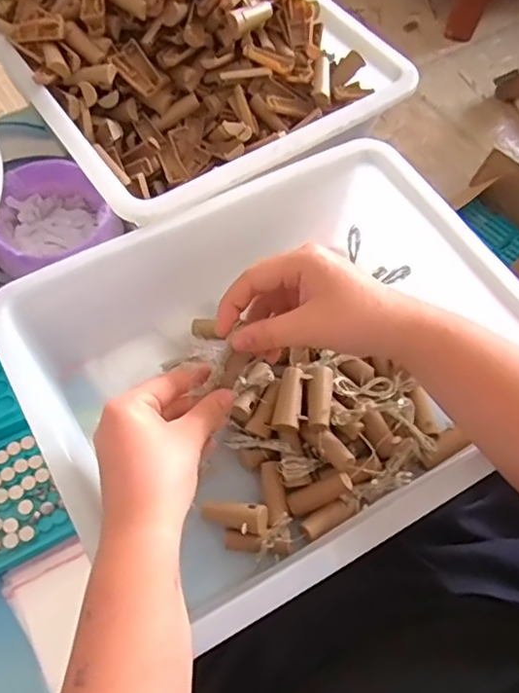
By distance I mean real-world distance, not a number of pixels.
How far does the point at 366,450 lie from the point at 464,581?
11.5cm

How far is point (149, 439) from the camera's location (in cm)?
33.7

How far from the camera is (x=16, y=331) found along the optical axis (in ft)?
1.37

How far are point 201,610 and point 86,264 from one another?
271mm

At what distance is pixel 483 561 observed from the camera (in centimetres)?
43.8

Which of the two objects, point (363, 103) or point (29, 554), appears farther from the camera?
point (363, 103)

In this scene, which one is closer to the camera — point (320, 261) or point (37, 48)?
point (320, 261)

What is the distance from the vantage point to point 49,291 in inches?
17.33

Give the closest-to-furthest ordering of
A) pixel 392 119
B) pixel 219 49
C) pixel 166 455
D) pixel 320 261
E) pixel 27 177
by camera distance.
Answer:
pixel 166 455 → pixel 320 261 → pixel 27 177 → pixel 219 49 → pixel 392 119

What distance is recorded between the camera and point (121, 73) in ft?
1.75

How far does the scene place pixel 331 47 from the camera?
0.61 meters

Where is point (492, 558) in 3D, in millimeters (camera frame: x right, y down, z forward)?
(171, 156, 440)

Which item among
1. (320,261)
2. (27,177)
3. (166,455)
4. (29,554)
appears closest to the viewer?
(166,455)

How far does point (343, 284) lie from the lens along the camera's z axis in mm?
367

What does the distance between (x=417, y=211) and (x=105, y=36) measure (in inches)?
12.89

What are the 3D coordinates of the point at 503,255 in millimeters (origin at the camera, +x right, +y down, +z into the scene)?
(461, -172, 1139)

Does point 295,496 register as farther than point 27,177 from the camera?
No

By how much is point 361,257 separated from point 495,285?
0.14 metres

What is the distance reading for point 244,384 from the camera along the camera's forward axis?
47.1cm

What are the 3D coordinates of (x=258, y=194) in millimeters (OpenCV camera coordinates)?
(-2, -142, 545)

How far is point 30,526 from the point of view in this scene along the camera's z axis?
0.43 meters

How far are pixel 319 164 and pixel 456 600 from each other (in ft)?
1.22

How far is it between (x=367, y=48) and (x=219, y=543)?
1.587ft
